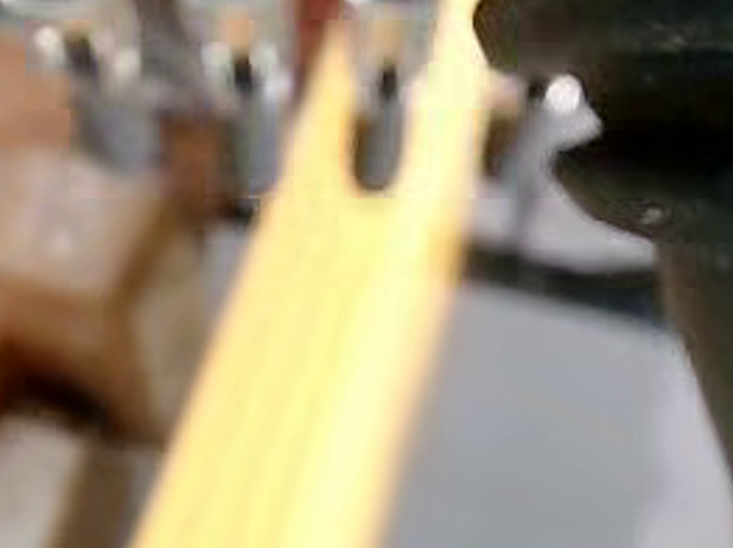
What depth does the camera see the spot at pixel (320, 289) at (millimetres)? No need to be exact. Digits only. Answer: 288
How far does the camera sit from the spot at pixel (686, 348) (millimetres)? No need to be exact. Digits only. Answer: 77
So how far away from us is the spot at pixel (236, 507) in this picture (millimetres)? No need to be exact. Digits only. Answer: 254
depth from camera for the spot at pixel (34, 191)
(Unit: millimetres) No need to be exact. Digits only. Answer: 437
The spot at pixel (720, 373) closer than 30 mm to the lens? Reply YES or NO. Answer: NO
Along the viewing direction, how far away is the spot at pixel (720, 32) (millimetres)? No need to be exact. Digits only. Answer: 54
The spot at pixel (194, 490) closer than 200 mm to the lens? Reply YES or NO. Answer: NO
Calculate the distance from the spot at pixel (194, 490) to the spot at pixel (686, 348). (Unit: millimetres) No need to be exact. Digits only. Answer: 208
